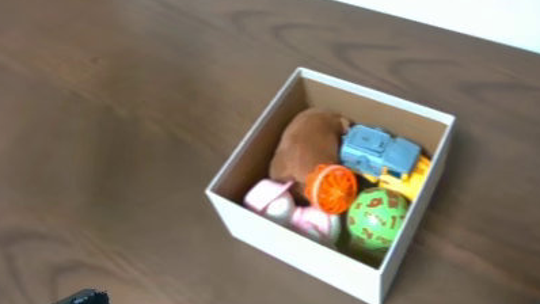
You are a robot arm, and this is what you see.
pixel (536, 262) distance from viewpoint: 42.4 cm
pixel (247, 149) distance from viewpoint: 46.3 cm
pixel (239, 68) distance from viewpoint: 67.8 cm
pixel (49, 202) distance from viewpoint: 60.0 cm
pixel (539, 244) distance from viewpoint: 43.4 cm
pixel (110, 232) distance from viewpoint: 55.4 cm
